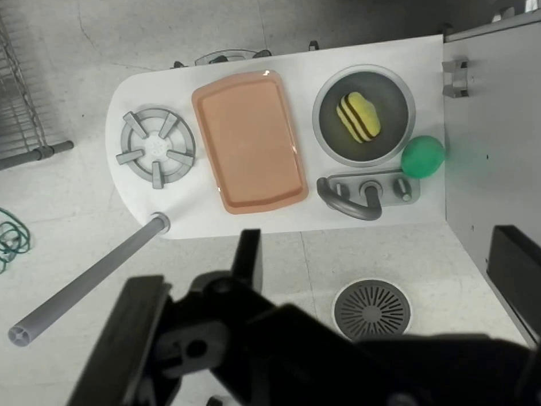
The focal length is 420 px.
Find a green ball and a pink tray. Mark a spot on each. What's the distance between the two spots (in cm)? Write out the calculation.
Green ball: pixel (422, 157), depth ≈ 64.6 cm
Pink tray: pixel (250, 141), depth ≈ 70.1 cm
Gap in the image plane ≈ 27.2 cm
Depth gap = 70.1 − 64.6 = 5.5 cm
Straight-line distance = √(gap in the image plane² + depth gap²) = √(27.2² + 5.5²) = 27.8 cm
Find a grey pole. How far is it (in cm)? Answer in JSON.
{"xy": [91, 279], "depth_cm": 56.9}
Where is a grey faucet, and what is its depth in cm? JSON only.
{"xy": [357, 209], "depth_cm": 56.8}
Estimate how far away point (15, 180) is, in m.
1.353
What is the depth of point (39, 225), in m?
1.391
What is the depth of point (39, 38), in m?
1.195
